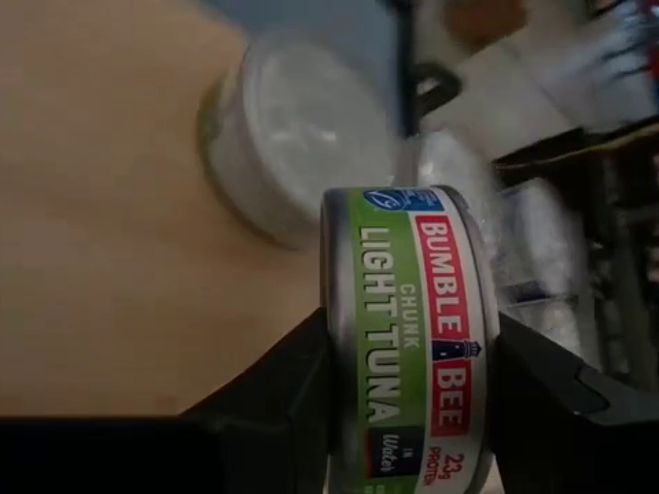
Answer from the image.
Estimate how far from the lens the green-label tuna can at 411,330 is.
Somewhere near 82 millimeters.
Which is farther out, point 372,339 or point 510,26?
Point 510,26 is more distant.
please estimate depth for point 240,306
Its depth is about 167 millimeters.
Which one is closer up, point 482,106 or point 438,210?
Going with point 438,210.
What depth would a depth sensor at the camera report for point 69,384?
Somewhere near 125 millimeters.
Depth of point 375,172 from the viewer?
187 millimeters from the camera.
